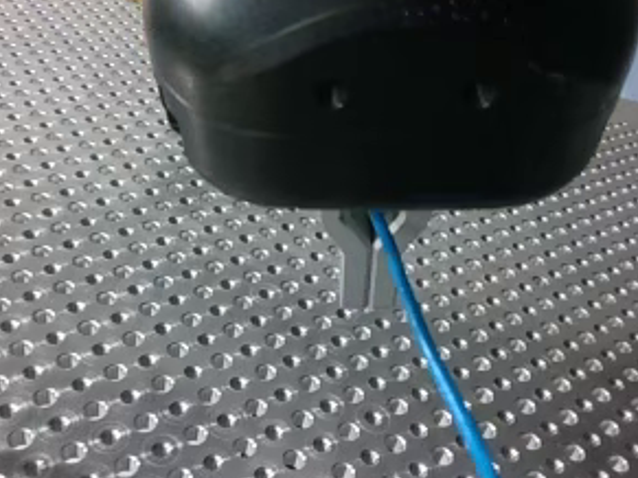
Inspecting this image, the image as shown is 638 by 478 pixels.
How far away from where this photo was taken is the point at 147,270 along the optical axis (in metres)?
0.331

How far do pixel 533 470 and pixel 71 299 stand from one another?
8.56 inches

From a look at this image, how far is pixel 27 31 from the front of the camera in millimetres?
511

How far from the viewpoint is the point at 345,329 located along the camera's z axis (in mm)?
326

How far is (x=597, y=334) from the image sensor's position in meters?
0.366

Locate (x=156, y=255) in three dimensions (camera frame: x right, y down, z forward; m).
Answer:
(-0.083, 0.008, 0.341)

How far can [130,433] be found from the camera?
0.257 metres

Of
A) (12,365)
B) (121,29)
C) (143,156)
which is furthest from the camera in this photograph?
(121,29)

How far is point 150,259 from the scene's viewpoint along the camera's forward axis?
0.337m

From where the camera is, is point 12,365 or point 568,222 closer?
point 12,365

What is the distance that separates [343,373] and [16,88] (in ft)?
0.978

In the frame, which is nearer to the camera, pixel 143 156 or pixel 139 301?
pixel 139 301

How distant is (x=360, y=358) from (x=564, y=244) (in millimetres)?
188

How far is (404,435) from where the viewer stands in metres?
0.283

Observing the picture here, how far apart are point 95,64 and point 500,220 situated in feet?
1.017

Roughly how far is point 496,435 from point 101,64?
0.377m

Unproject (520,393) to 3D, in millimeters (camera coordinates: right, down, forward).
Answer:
(96, 73, 317)

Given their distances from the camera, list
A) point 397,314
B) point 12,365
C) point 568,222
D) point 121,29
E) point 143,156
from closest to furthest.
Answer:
point 12,365 → point 397,314 → point 143,156 → point 568,222 → point 121,29

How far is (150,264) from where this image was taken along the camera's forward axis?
33.7cm

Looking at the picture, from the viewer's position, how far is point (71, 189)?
1.212ft

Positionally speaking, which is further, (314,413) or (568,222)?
(568,222)

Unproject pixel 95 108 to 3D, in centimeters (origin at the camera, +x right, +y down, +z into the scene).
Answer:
(-14.8, -8.6, 44.2)

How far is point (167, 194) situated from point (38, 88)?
0.140 m
